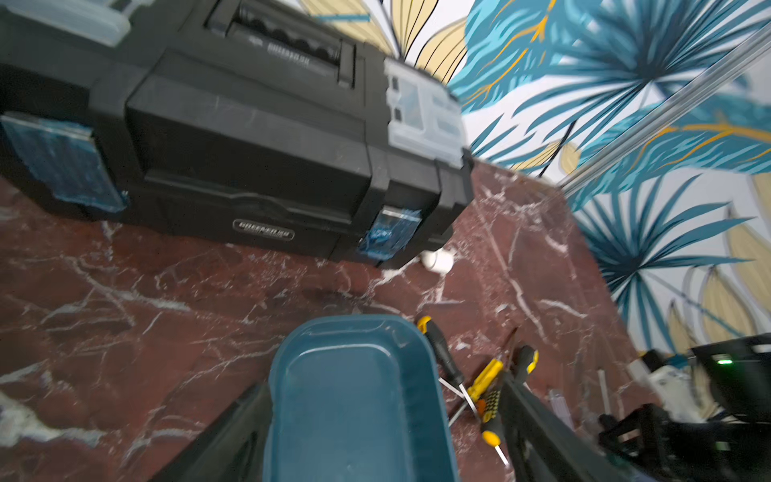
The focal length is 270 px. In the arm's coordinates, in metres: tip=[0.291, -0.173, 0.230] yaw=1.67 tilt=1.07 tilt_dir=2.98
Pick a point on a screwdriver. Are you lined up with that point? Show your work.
Screwdriver: at (456, 372)
Spot straight below the gripper: (290, 405)
Error right in the image ≈ 0.197 m
Error up in the image ≈ 0.034 m
Image right, in the arm's axes = (cos(yaw), sin(yaw)) = (cos(1.67), sin(1.67)) = (-0.099, 0.995)
Image up, in the arm's axes = (-sin(yaw), cos(yaw)) = (-0.995, -0.099)
Move = error right · image right + error up · image up = 0.197 · (-0.099, 0.995) + 0.034 · (-0.995, -0.099) = (-0.053, 0.193) m
Target = tip + move = (0.291, -0.173) + (-0.053, 0.193) = (0.238, 0.020) m
Length of the move = √((-0.053)² + 0.193²) = 0.200 m
Lined up (within 0.02 m)? 0.200 ≥ 0.02, so no
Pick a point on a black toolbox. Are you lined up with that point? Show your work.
Black toolbox: at (242, 127)
Spot straight below the gripper: (290, 405)
Error right in the image ≈ -0.084 m
Error up in the image ≈ 0.157 m
Image right, in the arm's axes = (cos(yaw), sin(yaw)) = (cos(1.67), sin(1.67)) = (-0.099, 0.995)
Image up, in the arm's axes = (-sin(yaw), cos(yaw)) = (-0.995, -0.099)
Move = error right · image right + error up · image up = -0.084 · (-0.099, 0.995) + 0.157 · (-0.995, -0.099) = (-0.148, -0.099) m
Target = tip + move = (0.291, -0.173) + (-0.148, -0.099) = (0.143, -0.272) m
Length of the move = √((-0.148)² + (-0.099)²) = 0.178 m
Lined up (within 0.02 m)? 0.178 ≥ 0.02, so no
